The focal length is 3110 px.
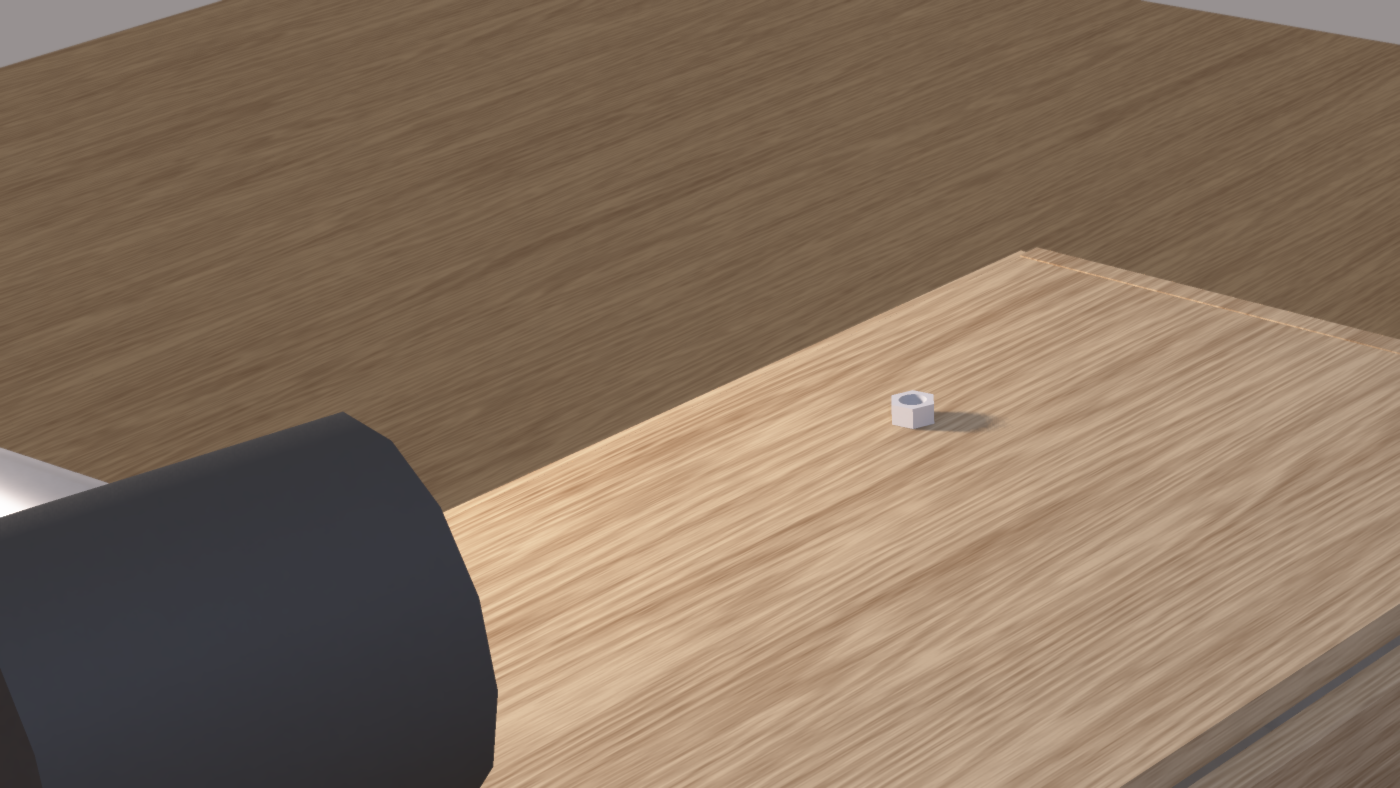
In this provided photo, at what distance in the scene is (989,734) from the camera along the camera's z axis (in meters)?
0.767

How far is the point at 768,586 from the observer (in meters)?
0.849

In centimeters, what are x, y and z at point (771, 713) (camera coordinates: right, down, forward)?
(1.8, 8.0, 78.2)

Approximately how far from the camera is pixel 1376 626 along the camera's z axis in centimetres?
81.4

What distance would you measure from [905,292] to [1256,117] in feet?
3.296

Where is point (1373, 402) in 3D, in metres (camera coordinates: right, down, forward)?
(0.204, 0.003, 0.943)

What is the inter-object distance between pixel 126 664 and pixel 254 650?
0.073 ft

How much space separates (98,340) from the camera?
4.688 metres

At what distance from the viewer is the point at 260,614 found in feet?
1.711

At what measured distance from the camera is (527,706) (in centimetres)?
79.2

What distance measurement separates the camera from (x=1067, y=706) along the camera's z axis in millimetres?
778

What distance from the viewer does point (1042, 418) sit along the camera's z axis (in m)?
0.945

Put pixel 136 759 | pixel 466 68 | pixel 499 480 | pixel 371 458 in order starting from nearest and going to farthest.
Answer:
pixel 136 759 → pixel 371 458 → pixel 499 480 → pixel 466 68

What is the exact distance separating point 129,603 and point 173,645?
0.010m

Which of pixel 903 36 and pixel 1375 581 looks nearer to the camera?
pixel 1375 581

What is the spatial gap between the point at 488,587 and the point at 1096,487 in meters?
0.179

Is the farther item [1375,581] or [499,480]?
[499,480]
